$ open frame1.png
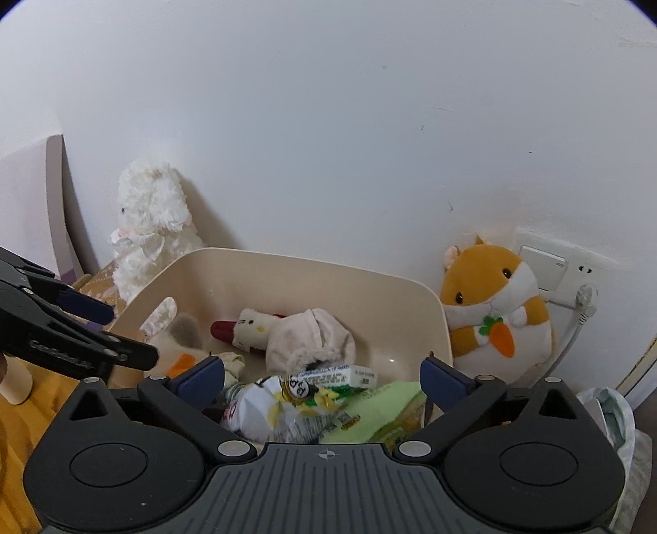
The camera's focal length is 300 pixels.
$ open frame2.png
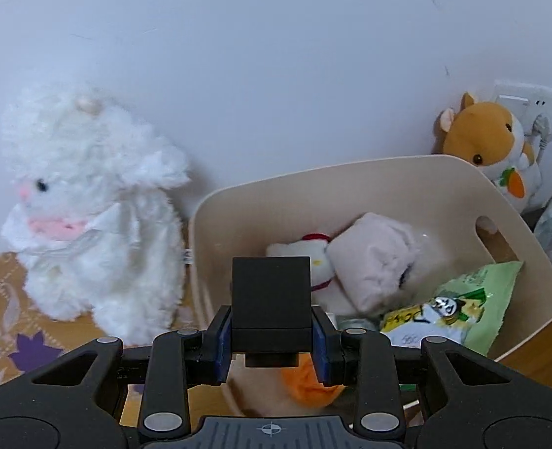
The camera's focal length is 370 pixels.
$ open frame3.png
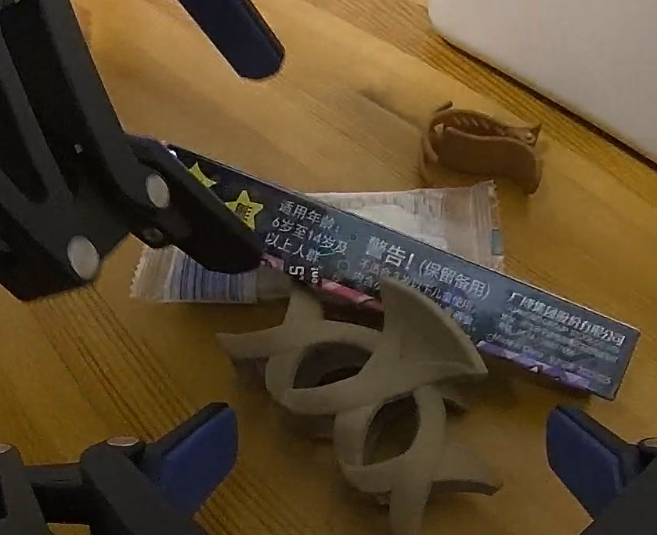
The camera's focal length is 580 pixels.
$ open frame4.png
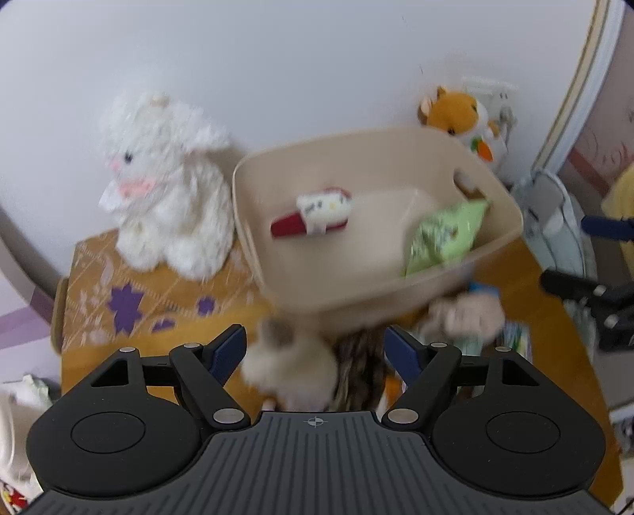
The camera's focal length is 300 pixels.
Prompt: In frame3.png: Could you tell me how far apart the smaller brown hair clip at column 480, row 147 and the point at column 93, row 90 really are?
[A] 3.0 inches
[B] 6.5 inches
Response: [B] 6.5 inches

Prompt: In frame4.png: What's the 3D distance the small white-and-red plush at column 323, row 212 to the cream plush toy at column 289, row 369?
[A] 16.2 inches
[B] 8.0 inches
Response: [B] 8.0 inches

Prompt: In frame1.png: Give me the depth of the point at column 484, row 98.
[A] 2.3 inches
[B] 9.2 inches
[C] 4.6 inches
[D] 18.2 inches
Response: [B] 9.2 inches

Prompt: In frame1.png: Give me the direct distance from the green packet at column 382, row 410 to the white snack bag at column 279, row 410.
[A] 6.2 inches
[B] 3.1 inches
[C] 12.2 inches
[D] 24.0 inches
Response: [B] 3.1 inches

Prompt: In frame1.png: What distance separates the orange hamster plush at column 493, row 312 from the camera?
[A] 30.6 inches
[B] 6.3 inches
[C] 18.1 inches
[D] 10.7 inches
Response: [D] 10.7 inches

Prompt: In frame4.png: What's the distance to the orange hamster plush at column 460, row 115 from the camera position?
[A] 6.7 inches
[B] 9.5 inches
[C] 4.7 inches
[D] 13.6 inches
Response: [D] 13.6 inches

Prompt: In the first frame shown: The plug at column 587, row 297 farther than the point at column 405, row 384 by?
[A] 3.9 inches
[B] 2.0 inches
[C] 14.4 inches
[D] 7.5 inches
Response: [B] 2.0 inches

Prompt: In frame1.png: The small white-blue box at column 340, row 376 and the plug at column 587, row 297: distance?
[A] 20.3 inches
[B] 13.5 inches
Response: [B] 13.5 inches

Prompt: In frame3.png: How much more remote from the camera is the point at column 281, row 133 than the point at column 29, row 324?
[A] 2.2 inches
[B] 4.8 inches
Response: [A] 2.2 inches

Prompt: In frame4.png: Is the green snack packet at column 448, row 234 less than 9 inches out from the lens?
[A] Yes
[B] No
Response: [B] No

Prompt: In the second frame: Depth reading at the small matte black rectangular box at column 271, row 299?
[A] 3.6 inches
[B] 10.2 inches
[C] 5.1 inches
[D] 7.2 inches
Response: [C] 5.1 inches

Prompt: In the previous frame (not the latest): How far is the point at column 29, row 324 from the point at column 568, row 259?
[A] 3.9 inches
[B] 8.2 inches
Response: [B] 8.2 inches

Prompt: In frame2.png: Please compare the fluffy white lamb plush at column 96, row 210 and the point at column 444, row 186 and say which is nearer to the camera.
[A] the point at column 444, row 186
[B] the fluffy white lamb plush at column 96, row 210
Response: [B] the fluffy white lamb plush at column 96, row 210

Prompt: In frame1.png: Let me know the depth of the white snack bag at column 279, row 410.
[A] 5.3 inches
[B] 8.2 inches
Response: [B] 8.2 inches

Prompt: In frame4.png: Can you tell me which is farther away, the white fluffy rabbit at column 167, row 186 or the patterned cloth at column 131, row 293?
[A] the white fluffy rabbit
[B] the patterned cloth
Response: [B] the patterned cloth

